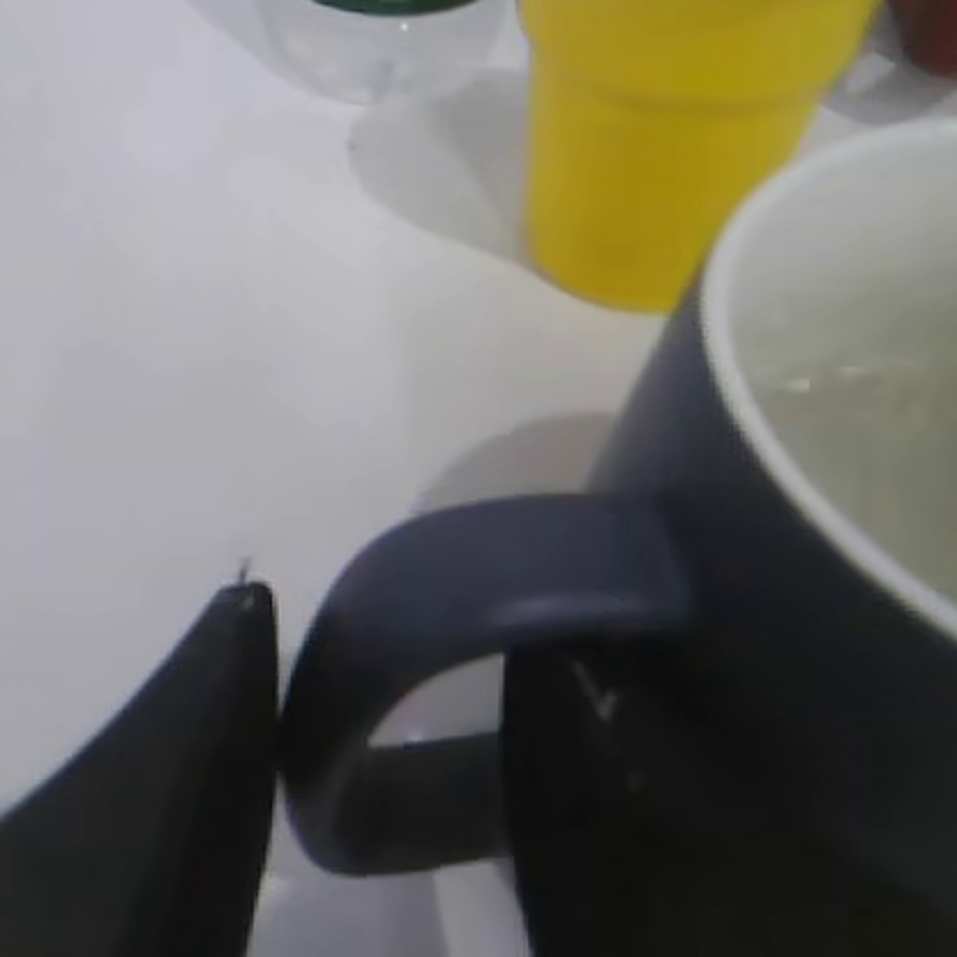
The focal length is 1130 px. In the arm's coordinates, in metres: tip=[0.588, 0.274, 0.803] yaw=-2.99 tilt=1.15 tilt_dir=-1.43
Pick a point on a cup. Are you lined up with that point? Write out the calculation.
Cup: pixel (681, 68)
Spot straight below the gripper: (393, 699)
Gap right in the picture ≈ 0.047 m
Gap up in the picture ≈ 0.106 m
Picture right, in the arm's axes = (cos(yaw), sin(yaw)) = (cos(-2.99), sin(-2.99)) = (-0.989, -0.151)
Picture up, in the arm's axes = (-sin(yaw), cos(yaw)) = (0.151, -0.989)
Move = gap right × picture right + gap up × picture up = 0.047 × (-0.989, -0.151) + 0.106 × (0.151, -0.989) = (-0.030, -0.112) m
Target = tip + move = (0.588, 0.274) + (-0.030, -0.112) = (0.558, 0.162) m
Length of the move = √((-0.030)² + (-0.112)²) = 0.116 m
Lined up (within 0.02 m)? 0.116 ≥ 0.02, so no
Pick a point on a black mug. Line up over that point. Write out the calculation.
Black mug: pixel (831, 540)
Spot straight below the gripper: (393, 699)
Gap right in the picture ≈ 0.033 m
Gap up in the picture ≈ -0.004 m
Picture right, in the arm's axes = (cos(yaw), sin(yaw)) = (cos(-2.99), sin(-2.99)) = (-0.989, -0.151)
Picture up, in the arm's axes = (-sin(yaw), cos(yaw)) = (0.151, -0.989)
Move = gap right × picture right + gap up × picture up = 0.033 × (-0.989, -0.151) + (-0.004) × (0.151, -0.989) = (-0.033, -0.001) m
Target = tip + move = (0.588, 0.274) + (-0.033, -0.001) = (0.555, 0.273) m
Length of the move = √((-0.033)² + (-0.001)²) = 0.033 m
Lined up before moving (within 0.02 m)? 0.033 ≥ 0.02, so no
